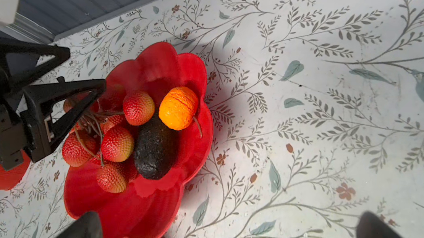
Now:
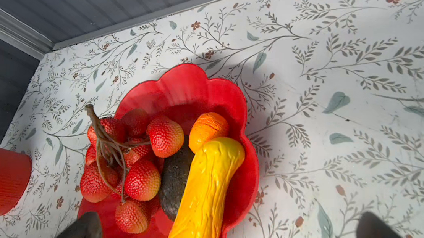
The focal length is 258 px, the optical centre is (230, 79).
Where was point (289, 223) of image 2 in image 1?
[245, 180]
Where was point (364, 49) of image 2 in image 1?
[319, 19]
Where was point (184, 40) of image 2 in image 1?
[165, 23]
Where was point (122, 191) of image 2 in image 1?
[101, 156]
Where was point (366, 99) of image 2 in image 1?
[318, 65]
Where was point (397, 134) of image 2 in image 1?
[341, 95]
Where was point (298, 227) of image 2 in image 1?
[252, 182]
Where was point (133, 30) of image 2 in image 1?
[121, 17]
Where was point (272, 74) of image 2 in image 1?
[239, 49]
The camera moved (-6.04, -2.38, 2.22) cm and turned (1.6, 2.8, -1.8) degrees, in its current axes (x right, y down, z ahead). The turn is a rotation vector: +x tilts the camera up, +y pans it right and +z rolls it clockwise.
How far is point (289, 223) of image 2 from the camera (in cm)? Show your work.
Same point in image 1: (245, 180)
Lens distortion: small, but non-square pixels can throw off triangulation
Depth ≈ 26.0 cm
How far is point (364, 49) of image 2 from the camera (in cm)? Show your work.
Same point in image 1: (319, 19)
Lens distortion: small
With the camera's turn undone = (319, 19) rotated by (-1.6, -2.8, 1.8) degrees = (306, 30)
Disparity in x = 306 - 364 = -58 px
Pixels from centre = 306 - 230 = 76 px
Depth = (focal length · move right - pixels from centre · move ahead) / disparity = (258 · (-6.04) - 76 · 2.22) / (-58) = (-1558.32 - 168.72) / (-58) = -1727.04 / (-58) = 29.8 cm
